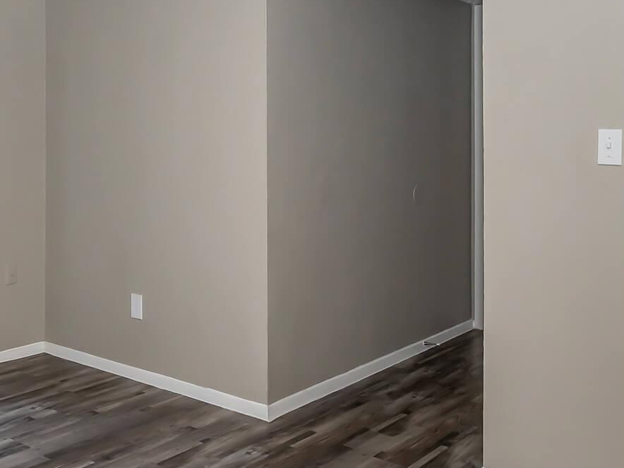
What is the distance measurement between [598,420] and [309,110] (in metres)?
1.91

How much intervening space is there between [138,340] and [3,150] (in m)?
1.38

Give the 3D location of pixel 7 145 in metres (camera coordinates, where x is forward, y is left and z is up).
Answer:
(4.55, 1.82, 0.52)

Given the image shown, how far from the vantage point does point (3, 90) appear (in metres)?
4.50

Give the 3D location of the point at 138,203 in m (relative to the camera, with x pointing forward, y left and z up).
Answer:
(4.37, 0.97, 0.17)

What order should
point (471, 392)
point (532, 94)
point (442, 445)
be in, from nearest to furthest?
point (532, 94) → point (442, 445) → point (471, 392)

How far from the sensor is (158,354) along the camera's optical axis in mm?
4386

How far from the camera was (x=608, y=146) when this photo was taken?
3.10 m

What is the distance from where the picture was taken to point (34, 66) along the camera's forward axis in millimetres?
4660

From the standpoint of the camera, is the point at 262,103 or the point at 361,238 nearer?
the point at 262,103

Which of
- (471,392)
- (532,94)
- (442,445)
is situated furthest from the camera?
(471,392)

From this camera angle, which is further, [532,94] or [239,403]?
[239,403]

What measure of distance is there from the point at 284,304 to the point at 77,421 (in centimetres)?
115

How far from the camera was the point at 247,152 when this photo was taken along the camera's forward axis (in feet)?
12.9

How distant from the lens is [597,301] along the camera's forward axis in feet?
10.4

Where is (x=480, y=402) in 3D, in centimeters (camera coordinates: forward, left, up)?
(447, -82, -85)

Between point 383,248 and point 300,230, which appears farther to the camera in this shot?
point 383,248

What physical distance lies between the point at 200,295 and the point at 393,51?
1884mm

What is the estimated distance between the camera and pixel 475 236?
19.9 ft

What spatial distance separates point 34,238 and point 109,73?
1.16 m

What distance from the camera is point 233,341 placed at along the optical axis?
409 cm

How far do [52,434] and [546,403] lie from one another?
6.79 feet

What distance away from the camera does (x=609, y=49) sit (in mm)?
3059
